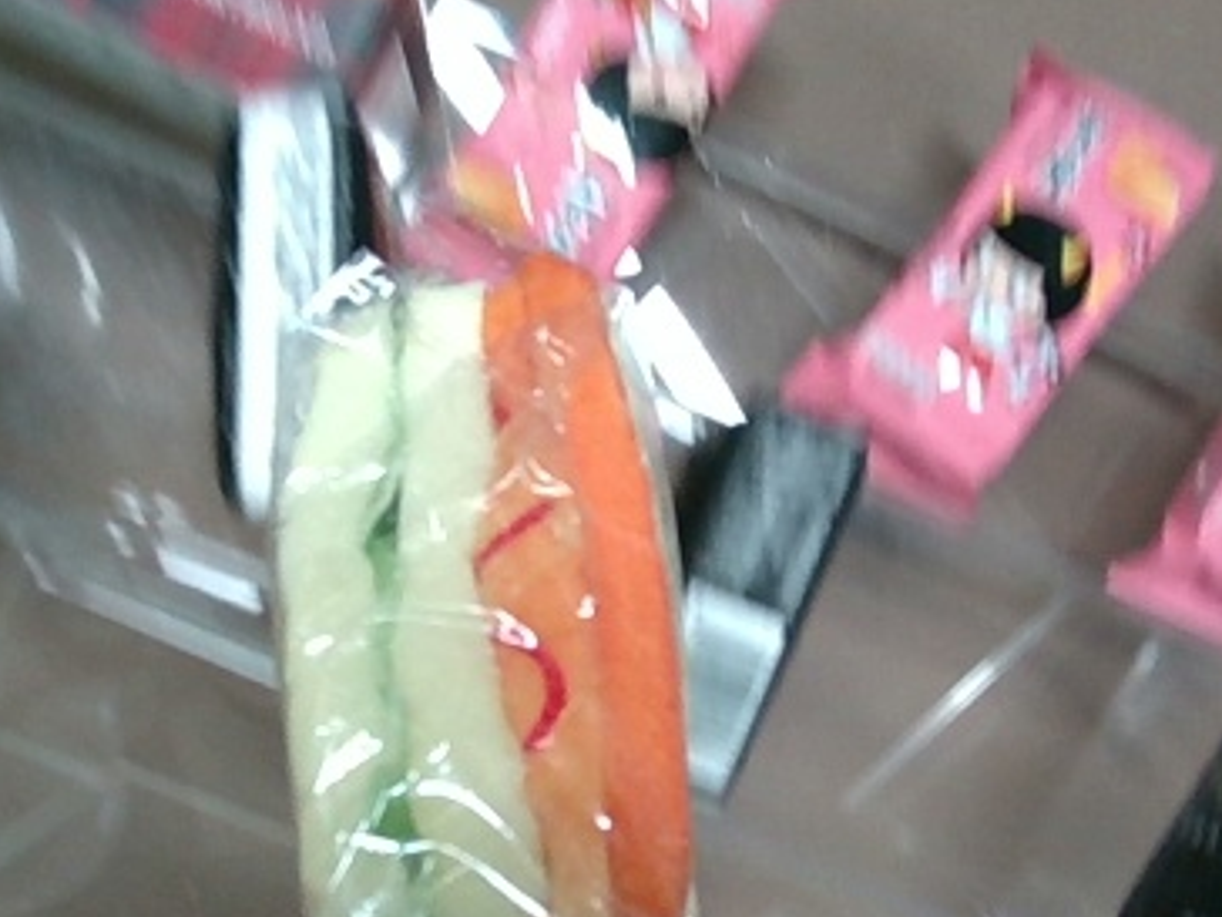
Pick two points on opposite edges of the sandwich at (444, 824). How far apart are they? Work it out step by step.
Actual size ≈ 3.6 cm
Opposite edges: (300, 833), (689, 810)
Size in the image = √((689 - 300)² + (833 - 810)²) = 390 px
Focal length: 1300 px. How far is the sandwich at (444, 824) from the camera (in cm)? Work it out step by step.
Distance from the camera = focal length · actual size / size in the image = 1300 · 3.6 / 390 = 12.0 cm
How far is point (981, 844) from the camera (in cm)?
39.4
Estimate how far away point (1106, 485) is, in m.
0.39
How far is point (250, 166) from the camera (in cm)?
23.1
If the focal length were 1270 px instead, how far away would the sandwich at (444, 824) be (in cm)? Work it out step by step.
Distance from the camera = focal length · actual size / size in the image = 1270 · 3.6 / 390 = 11.7 cm
